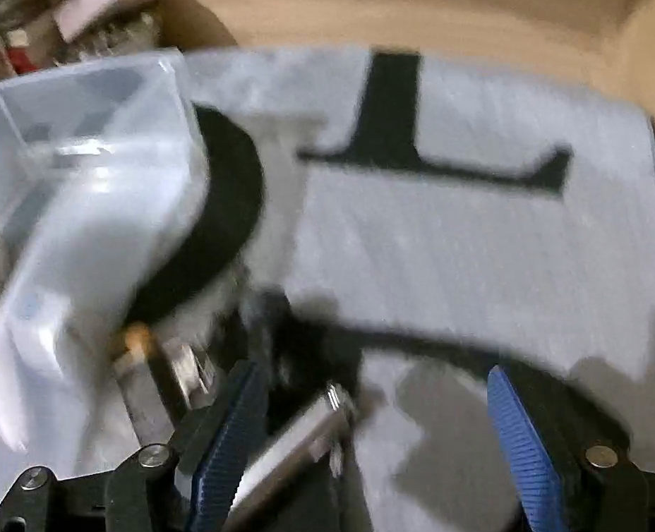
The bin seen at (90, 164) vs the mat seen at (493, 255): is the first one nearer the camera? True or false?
False.
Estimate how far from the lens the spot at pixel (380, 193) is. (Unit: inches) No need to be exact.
9 inches.
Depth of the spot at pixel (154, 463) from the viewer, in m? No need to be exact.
0.07 meters.
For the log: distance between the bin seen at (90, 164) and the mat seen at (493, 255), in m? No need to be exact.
0.27 meters.
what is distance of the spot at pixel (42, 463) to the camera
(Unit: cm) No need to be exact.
15 centimeters.
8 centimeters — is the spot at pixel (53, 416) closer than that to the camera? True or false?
False.
